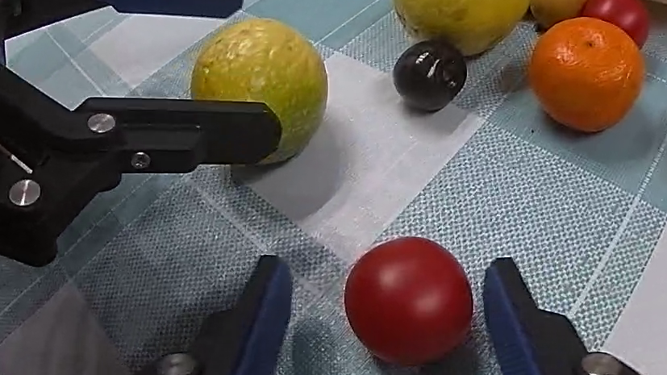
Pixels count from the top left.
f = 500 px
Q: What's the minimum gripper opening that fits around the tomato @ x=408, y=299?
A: About 1.2 in.
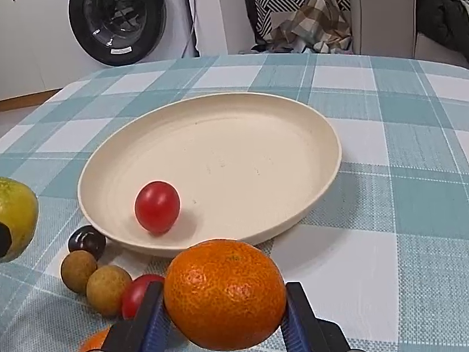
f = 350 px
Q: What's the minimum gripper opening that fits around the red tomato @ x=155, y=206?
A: About 1.3 in.
